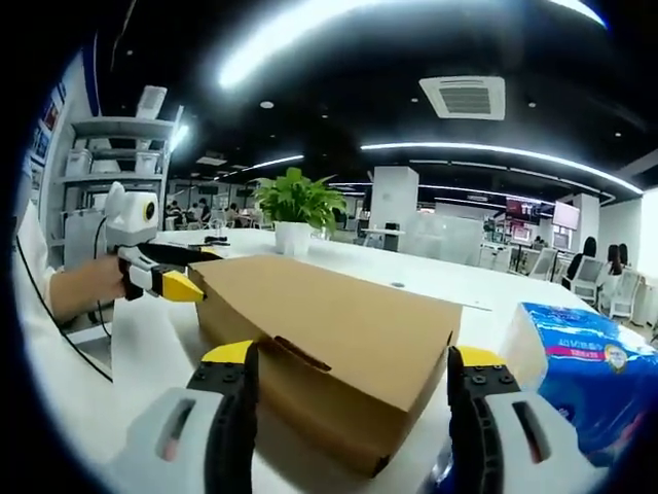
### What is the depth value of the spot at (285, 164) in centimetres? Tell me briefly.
Its depth is about 508.8cm.

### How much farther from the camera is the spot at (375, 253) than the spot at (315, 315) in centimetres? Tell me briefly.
I'd say 90.8cm.

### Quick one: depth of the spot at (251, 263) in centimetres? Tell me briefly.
It's roughly 25.7cm from the lens.

